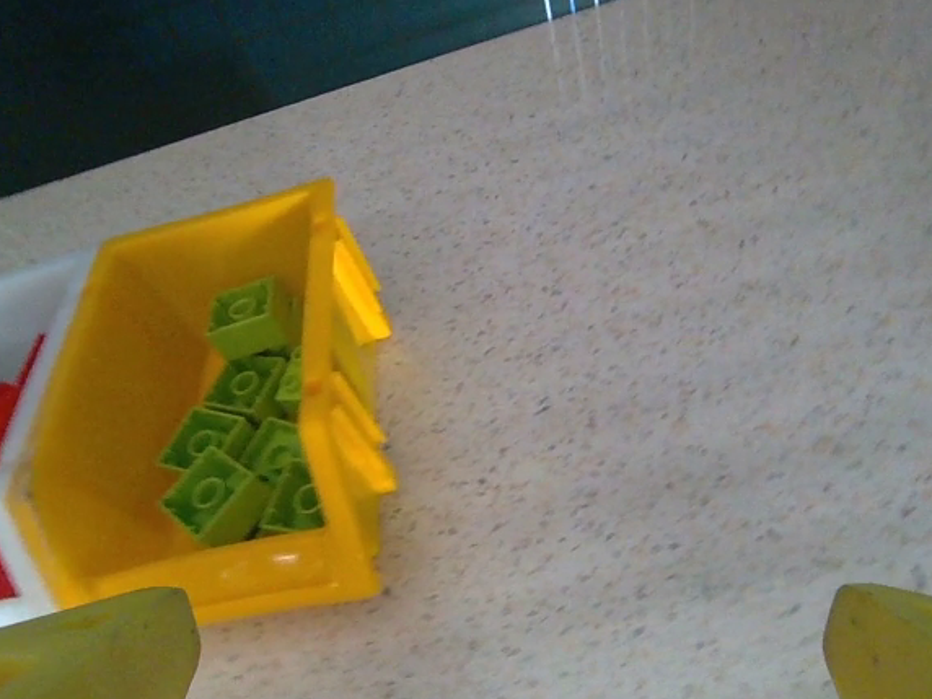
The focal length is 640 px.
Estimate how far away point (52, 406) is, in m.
0.245
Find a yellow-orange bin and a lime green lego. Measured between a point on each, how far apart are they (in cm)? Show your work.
Yellow-orange bin: pixel (136, 365), depth ≈ 29.4 cm
Lime green lego: pixel (215, 501), depth ≈ 25.2 cm
Difference across the image ≈ 7.9 cm
Depth difference = 29.4 − 25.2 = 4.2 cm
Total distance = √(difference across the image² + depth difference²) = √(7.9² + 4.2²) = 8.9 cm
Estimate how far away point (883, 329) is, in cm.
26.9
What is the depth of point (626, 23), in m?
0.460
